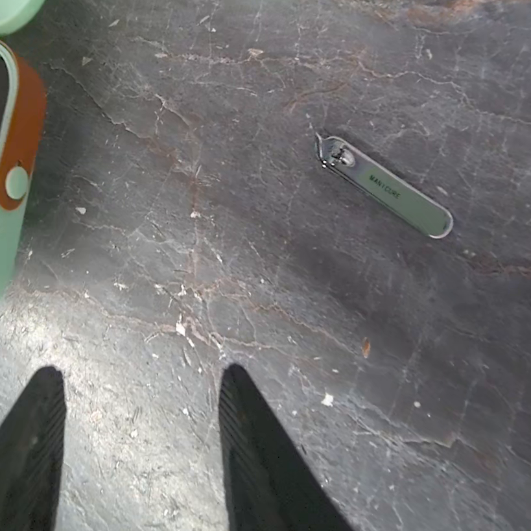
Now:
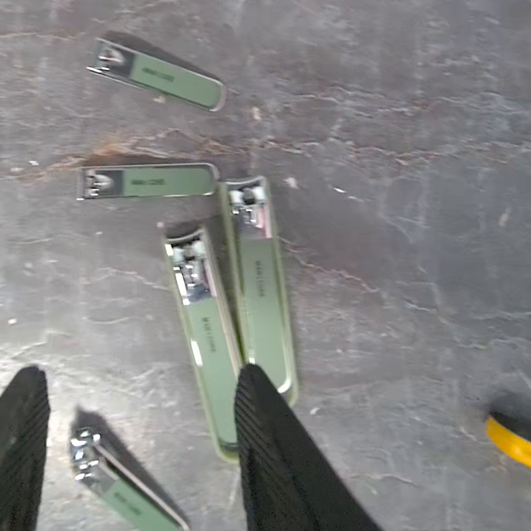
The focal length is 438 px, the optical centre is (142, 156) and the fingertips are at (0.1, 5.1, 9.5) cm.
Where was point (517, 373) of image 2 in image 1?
out of view
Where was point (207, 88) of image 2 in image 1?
out of view
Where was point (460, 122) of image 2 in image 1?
out of view
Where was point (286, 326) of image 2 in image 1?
out of view
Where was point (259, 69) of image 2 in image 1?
out of view
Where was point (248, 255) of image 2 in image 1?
out of view
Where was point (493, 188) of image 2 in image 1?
out of view
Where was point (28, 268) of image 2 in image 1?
[453, 360]
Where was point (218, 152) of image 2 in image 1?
out of view
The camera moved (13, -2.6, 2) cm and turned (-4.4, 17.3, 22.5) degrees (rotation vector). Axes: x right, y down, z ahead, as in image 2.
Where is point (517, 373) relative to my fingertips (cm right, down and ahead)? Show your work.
Match in image 1: out of view, so can't triangulate
Estimated depth ≈ 17.5 cm
Right of the camera ≈ 15.1 cm
Down from the camera ≈ 8.1 cm
From the fingertips = (right, down, depth) - fingertips = (15.1, 8.1, 17.5) - (0.1, 5.1, 9.5) = (15.0, 3.0, 8.0) cm
Is that point where the fingertips would close? no
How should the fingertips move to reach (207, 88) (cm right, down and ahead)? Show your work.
Match in image 1: out of view, so can't triangulate
Estimated depth ≈ 18.5 cm
Right of the camera ≈ 2.8 cm
Down from the camera ≈ -2.7 cm
From the fingertips = (right, down, depth) - fingertips = (2.8, -2.7, 18.5) - (0.1, 5.1, 9.5) = (2.7, -7.8, 9.0) cm
Is that point where the fingertips would close? no
